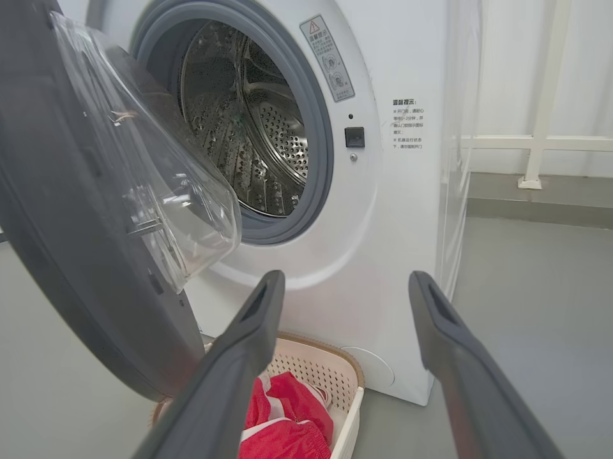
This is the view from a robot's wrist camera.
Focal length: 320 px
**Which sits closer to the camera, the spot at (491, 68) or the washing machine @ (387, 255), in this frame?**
washing machine @ (387, 255)

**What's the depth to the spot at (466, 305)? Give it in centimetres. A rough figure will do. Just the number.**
67

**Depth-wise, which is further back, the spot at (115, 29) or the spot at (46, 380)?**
spot at (46, 380)

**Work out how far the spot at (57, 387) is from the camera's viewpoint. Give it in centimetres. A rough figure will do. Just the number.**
68

